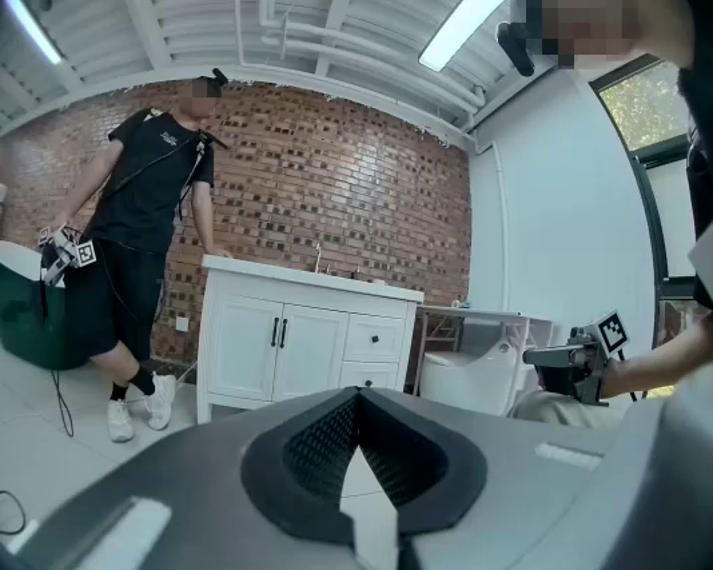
Of the brick wall near 358,207 and the surface at 219,369, the one with the larger depth is the brick wall near 358,207.
The photo places the surface at 457,307 at a depth of 1.2 metres.
The surface at 425,194 and the surface at 541,335 differ in depth, and the closer of them is the surface at 541,335.
The surface at 454,335 lies at roughly 1.6 metres from the camera.
The surface at 315,212 appears at a camera distance of 1.4 metres.
Looking through the camera, the surface at 426,138 is about 1.7 metres away.
